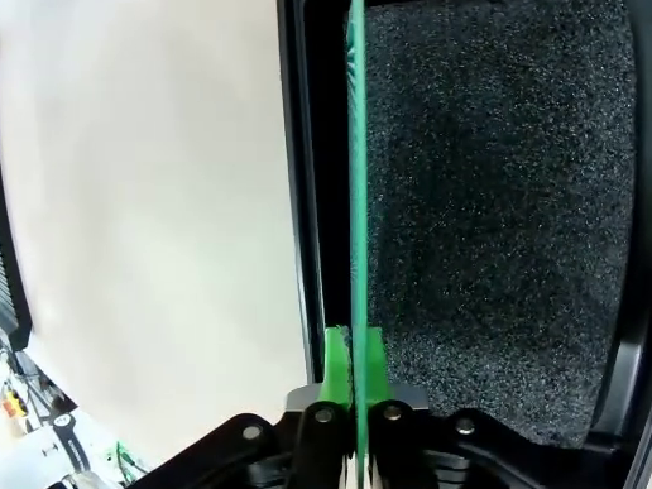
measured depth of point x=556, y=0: 11 centimetres.
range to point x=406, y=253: 17 centimetres.
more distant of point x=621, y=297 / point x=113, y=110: Point x=113, y=110.
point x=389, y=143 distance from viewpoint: 16 centimetres.
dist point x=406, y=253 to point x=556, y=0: 10 centimetres.
